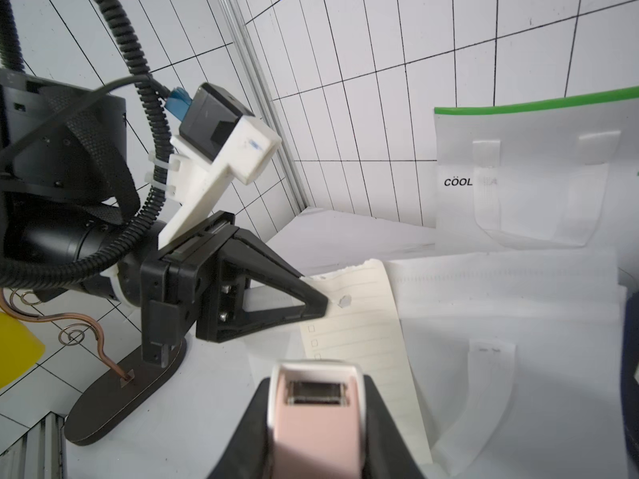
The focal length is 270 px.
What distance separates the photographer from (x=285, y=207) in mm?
836

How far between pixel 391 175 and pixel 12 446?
88.2 centimetres

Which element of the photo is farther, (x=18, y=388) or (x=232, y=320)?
(x=18, y=388)

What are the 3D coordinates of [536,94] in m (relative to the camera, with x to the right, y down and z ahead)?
(0.288, -0.179, 0.360)

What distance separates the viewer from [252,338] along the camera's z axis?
0.696 ft

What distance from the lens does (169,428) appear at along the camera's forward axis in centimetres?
41.1

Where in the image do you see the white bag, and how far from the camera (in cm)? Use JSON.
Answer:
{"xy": [523, 339], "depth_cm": 15.3}

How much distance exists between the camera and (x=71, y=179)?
157 millimetres

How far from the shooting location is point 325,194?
2.560ft

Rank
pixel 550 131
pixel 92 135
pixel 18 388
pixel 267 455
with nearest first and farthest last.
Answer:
pixel 267 455
pixel 92 135
pixel 550 131
pixel 18 388

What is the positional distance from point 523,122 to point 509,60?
0.168 metres

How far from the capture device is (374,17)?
1.444 ft

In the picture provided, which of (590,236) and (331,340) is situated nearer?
(331,340)

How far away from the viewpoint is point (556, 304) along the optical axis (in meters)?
0.142

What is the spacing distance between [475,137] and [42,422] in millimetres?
856

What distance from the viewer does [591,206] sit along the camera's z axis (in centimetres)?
26.9

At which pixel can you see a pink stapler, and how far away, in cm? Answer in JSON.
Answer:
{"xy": [311, 440], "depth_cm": 7.1}

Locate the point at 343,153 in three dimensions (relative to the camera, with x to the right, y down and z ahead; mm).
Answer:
(57, -194, 649)

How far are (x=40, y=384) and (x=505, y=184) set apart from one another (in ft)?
2.696
